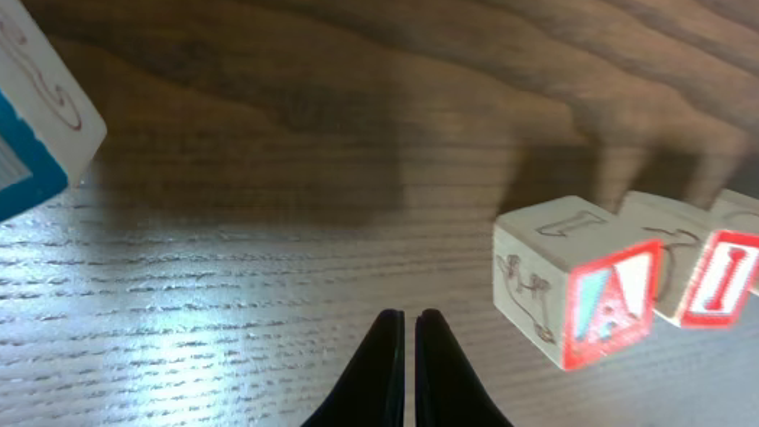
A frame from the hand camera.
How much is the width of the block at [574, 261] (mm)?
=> About 42 millimeters across.
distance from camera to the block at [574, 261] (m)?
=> 0.108 meters.
